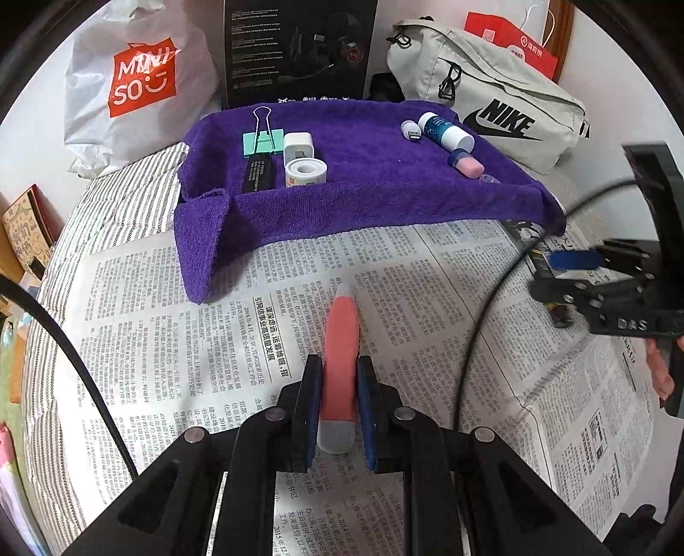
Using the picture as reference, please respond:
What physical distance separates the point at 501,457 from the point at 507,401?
0.08 m

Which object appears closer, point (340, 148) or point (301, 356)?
point (301, 356)

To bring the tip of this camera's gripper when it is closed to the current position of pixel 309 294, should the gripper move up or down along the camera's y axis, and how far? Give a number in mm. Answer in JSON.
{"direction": "up", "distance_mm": 36}

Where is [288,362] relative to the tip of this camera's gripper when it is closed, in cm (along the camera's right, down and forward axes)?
(-2.4, -0.2, -0.5)

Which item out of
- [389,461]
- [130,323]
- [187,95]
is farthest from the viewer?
[187,95]

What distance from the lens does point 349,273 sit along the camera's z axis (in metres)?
0.16

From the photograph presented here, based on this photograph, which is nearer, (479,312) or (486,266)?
(479,312)

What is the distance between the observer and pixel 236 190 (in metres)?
0.19

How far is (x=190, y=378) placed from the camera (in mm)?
114

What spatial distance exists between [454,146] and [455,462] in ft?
1.04

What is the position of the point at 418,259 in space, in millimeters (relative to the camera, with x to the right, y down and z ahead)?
(55, -26, 172)

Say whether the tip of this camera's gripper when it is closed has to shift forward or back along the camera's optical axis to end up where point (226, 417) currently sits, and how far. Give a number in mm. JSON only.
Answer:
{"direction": "back", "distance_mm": 24}

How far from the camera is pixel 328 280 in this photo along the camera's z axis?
0.15 m

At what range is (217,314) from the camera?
0.14m

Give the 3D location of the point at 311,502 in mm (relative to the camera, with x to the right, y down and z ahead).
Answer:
(-11, 88, 87)

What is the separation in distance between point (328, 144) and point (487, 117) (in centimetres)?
26.1

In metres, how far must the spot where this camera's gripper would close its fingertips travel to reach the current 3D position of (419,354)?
0.04

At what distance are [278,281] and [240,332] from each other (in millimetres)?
38

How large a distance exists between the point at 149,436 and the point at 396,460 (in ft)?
0.38

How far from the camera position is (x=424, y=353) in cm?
13.3

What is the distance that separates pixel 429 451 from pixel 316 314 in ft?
0.31

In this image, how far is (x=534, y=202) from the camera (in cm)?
19.9

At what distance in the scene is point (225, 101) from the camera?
0.898 feet

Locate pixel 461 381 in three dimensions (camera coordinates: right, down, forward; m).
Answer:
(0.066, 0.045, 0.124)

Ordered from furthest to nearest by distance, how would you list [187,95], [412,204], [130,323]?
[187,95], [412,204], [130,323]

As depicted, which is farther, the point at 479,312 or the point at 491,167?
the point at 491,167

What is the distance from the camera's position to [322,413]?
10.4 cm
